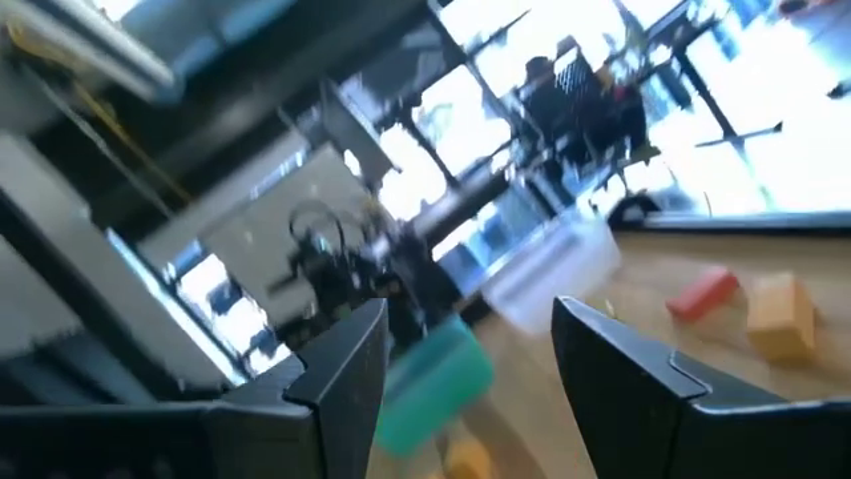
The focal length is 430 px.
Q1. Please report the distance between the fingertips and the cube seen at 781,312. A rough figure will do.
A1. 31 cm

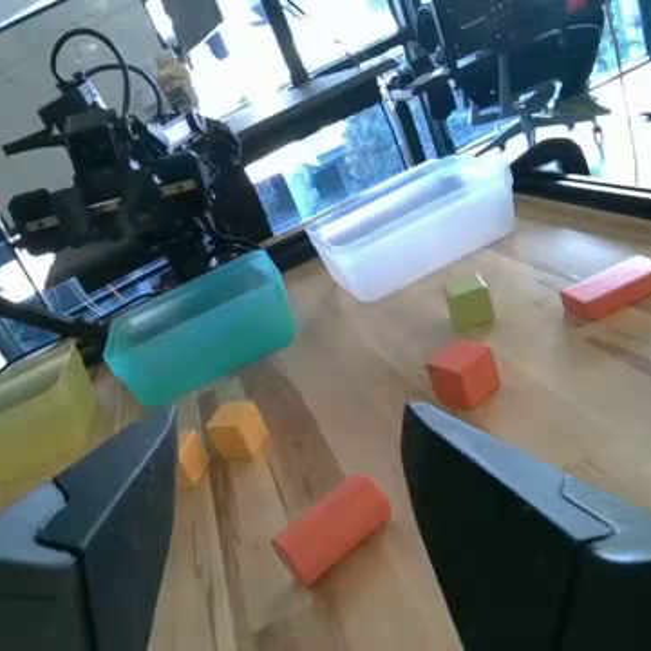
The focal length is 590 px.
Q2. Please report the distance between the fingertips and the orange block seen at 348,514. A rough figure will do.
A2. 22 cm

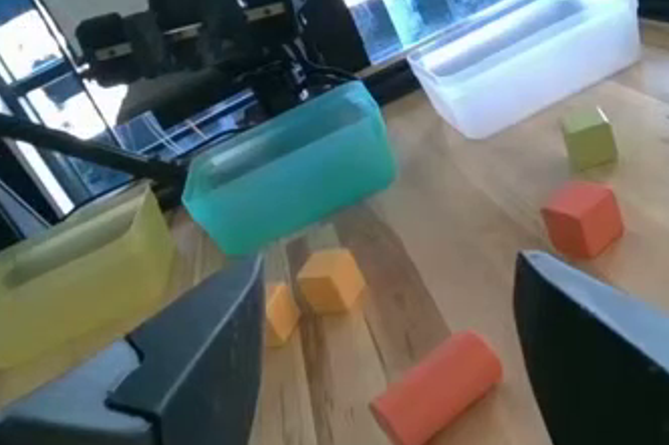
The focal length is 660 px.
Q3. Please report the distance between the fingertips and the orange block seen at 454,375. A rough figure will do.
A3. 22 cm

